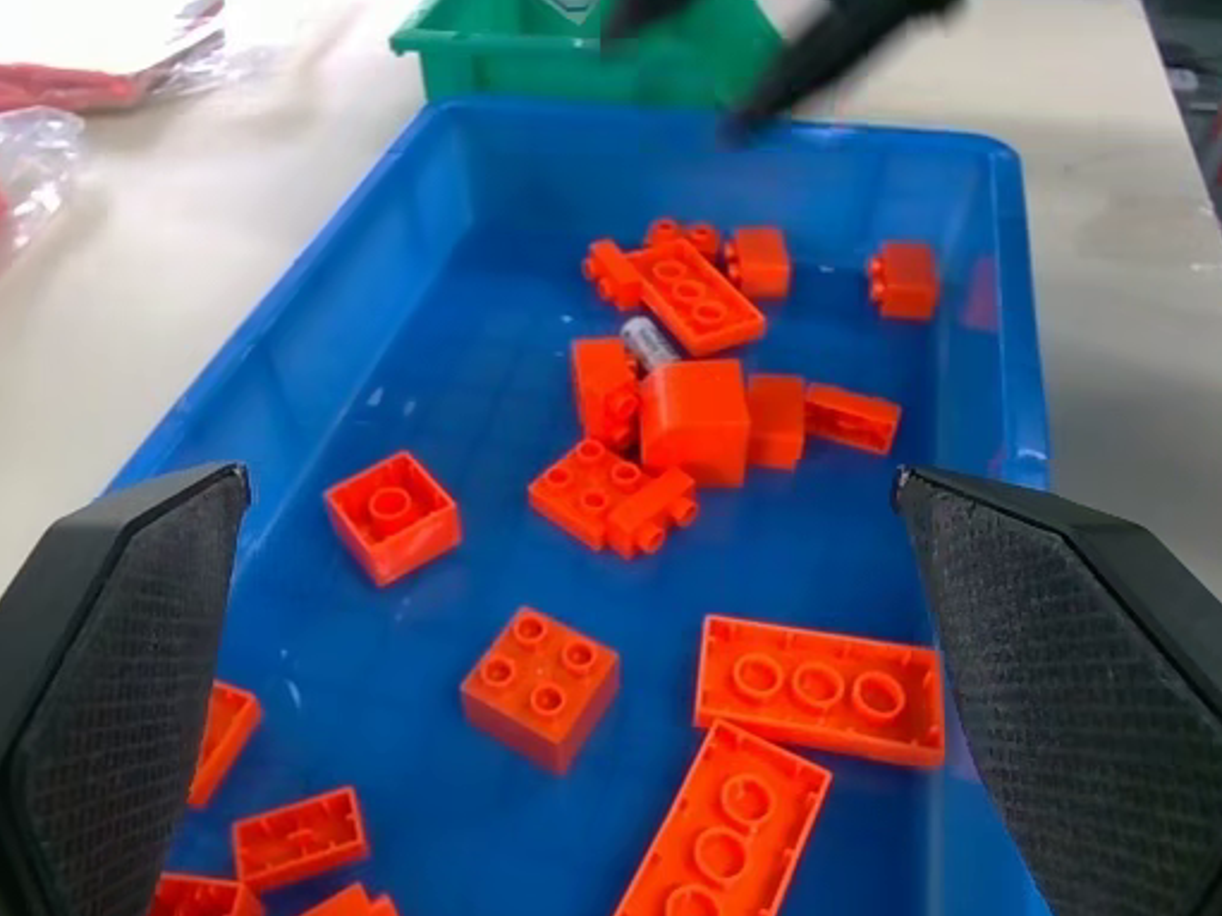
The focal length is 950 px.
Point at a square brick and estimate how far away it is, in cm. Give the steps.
Pixel: (694, 419)
Opposite edges: (694, 362), (694, 479)
Size in pixels = 479 - 362 = 117 px
Actual size ≈ 3.6 cm
Depth = focal length · actual size / size in pixels = 950 · 3.6 / 117 = 29.2 cm
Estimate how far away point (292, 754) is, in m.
0.245
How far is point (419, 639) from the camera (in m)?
0.268
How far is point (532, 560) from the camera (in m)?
0.283
